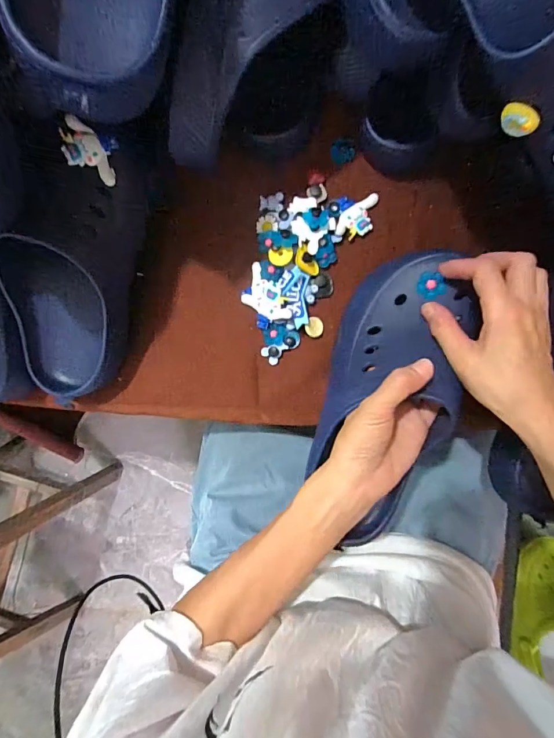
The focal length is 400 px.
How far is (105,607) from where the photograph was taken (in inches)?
42.30

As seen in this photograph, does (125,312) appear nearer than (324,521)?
No

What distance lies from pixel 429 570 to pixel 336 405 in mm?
220

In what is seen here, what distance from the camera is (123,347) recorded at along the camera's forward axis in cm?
40.5

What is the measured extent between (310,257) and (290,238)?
2.8 cm

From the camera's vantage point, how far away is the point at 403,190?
41.5cm

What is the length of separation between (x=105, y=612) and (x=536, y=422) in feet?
3.904

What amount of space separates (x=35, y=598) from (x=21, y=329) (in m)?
1.113

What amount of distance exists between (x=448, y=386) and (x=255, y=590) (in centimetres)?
22.3

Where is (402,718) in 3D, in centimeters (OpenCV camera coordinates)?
(7.9, 21.9, 25.1)

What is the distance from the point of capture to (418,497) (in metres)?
0.482

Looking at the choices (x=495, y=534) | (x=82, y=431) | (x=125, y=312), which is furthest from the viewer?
(x=82, y=431)

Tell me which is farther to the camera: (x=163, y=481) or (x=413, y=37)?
(x=163, y=481)

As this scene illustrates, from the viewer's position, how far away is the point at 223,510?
485 mm

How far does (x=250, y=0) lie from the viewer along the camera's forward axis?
0.873 ft

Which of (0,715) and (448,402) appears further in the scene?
(0,715)

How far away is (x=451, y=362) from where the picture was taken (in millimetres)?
320

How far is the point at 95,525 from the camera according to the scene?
3.600ft

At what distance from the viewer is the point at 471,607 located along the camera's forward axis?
1.377 ft

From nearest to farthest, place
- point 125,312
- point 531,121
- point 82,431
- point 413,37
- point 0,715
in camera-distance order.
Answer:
point 531,121 → point 413,37 → point 125,312 → point 82,431 → point 0,715

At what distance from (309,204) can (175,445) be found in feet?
2.770

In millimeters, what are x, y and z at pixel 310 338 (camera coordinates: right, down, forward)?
(34, -32, 413)

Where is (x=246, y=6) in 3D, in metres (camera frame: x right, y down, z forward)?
(-0.020, -0.244, 0.269)
